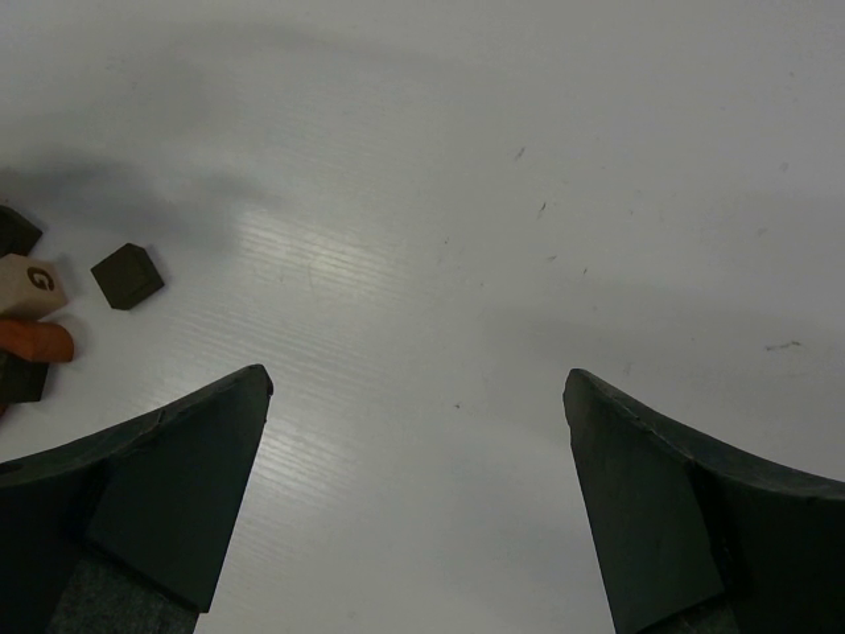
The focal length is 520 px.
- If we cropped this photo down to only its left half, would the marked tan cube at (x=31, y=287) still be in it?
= yes
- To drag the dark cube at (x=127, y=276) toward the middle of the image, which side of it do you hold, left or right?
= right
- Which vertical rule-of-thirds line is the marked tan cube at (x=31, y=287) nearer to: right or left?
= left
